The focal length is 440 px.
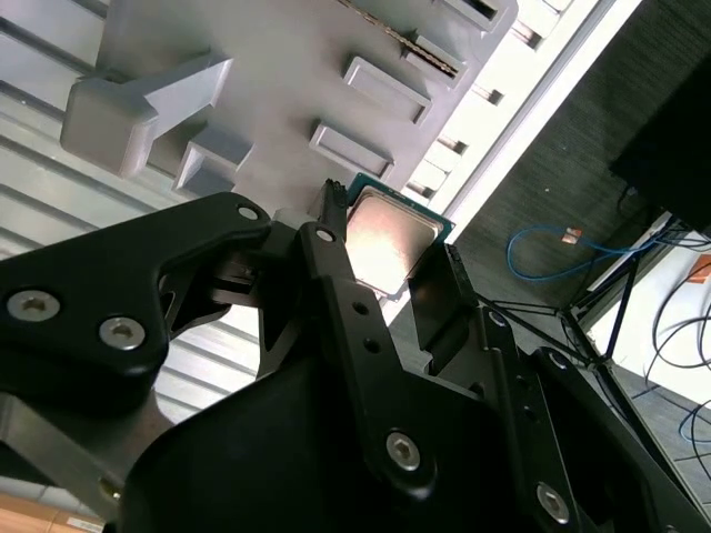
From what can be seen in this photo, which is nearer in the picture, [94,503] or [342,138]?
[94,503]

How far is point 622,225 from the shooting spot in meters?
1.269

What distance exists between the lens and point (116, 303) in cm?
6.9

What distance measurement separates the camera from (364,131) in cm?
29.9

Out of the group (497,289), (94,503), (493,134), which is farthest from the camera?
(497,289)

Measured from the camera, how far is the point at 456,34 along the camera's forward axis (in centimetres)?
26.8

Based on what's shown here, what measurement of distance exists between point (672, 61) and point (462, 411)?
1306 mm

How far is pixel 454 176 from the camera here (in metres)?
0.322

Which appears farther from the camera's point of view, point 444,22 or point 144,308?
point 444,22

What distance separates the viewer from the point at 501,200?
48.87 inches

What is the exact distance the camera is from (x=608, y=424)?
0.094 metres

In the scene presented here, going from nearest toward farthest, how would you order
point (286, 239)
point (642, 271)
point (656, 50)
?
point (286, 239)
point (656, 50)
point (642, 271)

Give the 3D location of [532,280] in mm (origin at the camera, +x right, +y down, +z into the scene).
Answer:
(561, 52, 1382)

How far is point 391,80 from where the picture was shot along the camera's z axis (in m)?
0.272

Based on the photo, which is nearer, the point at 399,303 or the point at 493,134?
the point at 493,134

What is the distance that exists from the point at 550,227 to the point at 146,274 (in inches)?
53.38

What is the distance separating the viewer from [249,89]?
0.287 m

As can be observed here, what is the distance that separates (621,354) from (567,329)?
10.38 inches

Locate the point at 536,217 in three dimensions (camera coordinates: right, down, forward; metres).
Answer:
(0.524, -0.136, 1.267)

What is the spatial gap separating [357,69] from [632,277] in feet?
3.753

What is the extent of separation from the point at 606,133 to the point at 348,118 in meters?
1.088

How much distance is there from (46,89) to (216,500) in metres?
0.344

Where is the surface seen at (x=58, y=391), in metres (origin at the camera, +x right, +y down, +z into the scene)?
(-0.041, 0.018, 0.061)
